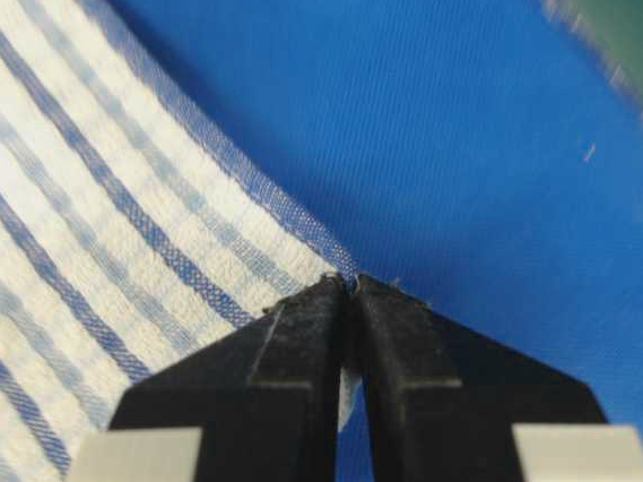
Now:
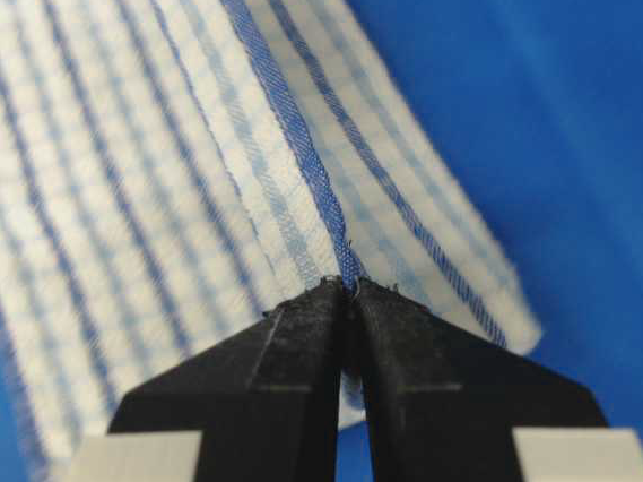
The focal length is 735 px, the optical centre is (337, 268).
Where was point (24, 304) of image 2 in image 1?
out of view
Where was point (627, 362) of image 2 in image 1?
out of view
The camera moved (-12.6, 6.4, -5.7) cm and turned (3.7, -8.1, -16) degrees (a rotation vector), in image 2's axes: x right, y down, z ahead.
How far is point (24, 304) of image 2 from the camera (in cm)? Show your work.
In image 1: out of view, so can't triangulate
Depth by eye ≈ 24.6 cm
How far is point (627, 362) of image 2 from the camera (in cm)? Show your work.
In image 1: out of view, so can't triangulate
Depth by eye ≈ 23.6 cm
